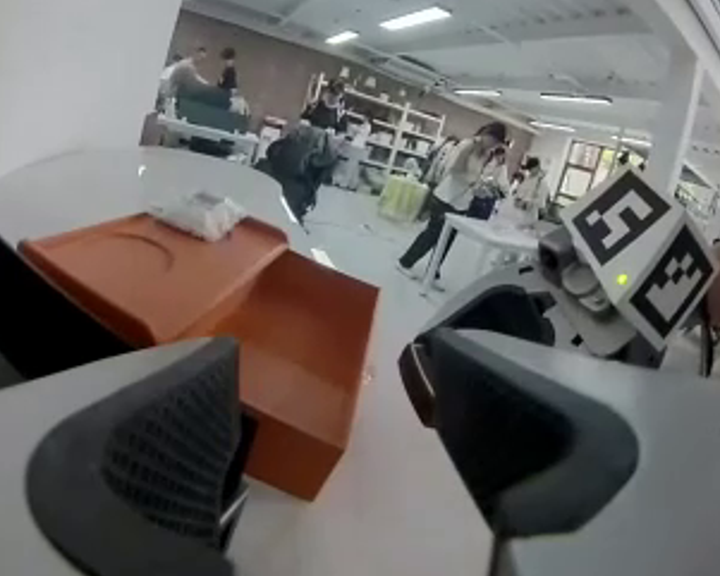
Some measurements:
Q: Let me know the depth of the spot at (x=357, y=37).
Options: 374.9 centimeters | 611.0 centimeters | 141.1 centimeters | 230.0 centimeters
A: 374.9 centimeters
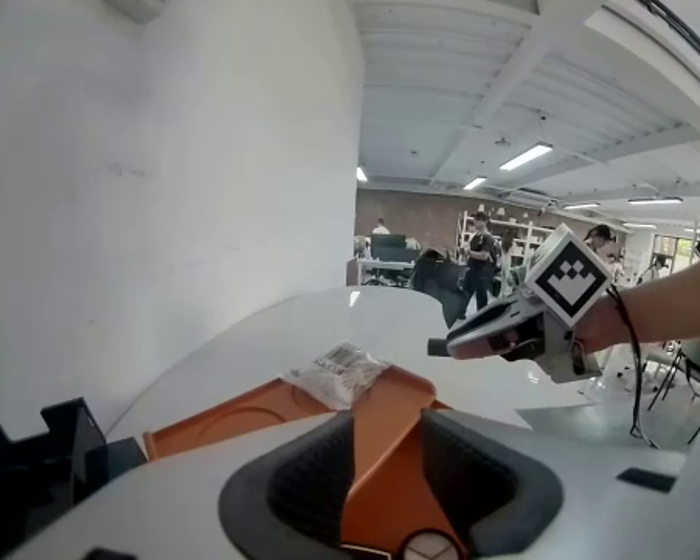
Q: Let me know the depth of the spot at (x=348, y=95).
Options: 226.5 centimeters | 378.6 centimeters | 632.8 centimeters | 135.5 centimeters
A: 135.5 centimeters
